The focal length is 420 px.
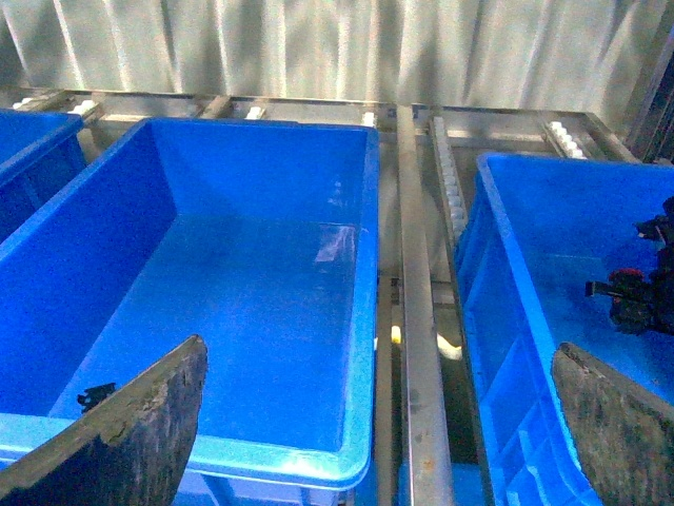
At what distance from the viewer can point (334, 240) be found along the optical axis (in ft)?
2.26

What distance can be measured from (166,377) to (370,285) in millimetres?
320

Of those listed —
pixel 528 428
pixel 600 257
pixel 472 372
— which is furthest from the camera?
pixel 600 257

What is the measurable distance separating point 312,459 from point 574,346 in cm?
19.4

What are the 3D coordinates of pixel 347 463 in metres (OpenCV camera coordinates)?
(0.006, 0.120, 0.246)

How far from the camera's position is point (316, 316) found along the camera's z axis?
56.7 cm

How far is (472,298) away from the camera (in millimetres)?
536

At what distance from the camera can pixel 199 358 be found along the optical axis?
95 millimetres

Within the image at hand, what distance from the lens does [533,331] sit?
0.34m

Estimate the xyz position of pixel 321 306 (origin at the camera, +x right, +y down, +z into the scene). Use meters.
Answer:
(-0.021, 0.065, 0.583)

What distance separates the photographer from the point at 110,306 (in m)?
0.54

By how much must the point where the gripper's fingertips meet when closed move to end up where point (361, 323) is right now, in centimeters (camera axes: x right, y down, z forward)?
(1.2, 3.2, 25.2)

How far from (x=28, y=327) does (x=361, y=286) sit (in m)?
0.34

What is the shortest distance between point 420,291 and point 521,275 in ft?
0.50

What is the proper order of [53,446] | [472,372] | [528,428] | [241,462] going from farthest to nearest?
[472,372], [528,428], [241,462], [53,446]

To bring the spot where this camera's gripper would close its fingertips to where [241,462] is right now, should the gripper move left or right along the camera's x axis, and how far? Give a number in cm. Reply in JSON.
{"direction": "left", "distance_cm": 6.4}

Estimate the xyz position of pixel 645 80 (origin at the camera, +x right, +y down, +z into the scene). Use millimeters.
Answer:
(685, -396, 926)

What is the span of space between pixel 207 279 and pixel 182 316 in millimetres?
74

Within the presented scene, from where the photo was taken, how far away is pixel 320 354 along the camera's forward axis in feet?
1.71

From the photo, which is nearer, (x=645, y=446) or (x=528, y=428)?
(x=645, y=446)

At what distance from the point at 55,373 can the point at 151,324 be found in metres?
0.12

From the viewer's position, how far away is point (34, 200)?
2.043 feet

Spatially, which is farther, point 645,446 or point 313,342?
point 313,342

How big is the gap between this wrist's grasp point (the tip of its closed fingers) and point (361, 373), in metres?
0.22

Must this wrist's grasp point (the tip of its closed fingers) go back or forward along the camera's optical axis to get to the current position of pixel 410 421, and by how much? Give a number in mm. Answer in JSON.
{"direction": "forward", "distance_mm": 280}

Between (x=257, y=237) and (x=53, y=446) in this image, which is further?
(x=257, y=237)

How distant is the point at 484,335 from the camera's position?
0.48 metres
